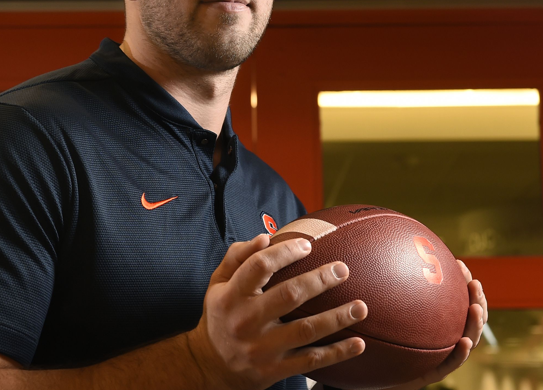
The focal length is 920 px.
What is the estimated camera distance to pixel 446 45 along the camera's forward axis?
2.55 m

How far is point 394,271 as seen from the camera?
1.15 meters

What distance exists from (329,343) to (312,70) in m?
1.50

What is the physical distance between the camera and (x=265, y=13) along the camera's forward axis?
54.5 inches

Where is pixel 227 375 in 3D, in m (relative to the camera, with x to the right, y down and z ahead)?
(-0.05, 0.20, 1.02)

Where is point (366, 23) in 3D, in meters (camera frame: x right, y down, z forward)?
(0.26, -0.47, 2.53)

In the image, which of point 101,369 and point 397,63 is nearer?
point 101,369

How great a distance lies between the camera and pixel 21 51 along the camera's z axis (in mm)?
2496

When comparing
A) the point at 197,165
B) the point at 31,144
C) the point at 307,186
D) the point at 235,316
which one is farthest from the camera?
the point at 307,186

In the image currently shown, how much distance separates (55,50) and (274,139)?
65 centimetres

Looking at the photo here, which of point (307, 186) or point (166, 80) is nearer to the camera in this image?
point (166, 80)

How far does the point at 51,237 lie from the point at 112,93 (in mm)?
278

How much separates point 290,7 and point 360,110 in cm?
34

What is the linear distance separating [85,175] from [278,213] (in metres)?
0.51

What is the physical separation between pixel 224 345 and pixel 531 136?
1.77m

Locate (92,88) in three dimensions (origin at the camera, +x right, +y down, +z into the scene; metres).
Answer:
(-0.26, -0.16, 1.33)

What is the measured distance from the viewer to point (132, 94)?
4.41 feet

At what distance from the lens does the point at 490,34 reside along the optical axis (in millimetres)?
2552

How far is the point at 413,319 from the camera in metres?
1.16

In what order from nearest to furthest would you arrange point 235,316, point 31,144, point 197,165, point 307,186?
1. point 235,316
2. point 31,144
3. point 197,165
4. point 307,186

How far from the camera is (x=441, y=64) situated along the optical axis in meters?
2.54

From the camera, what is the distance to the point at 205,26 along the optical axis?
1.32 metres

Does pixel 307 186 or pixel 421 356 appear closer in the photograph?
pixel 421 356
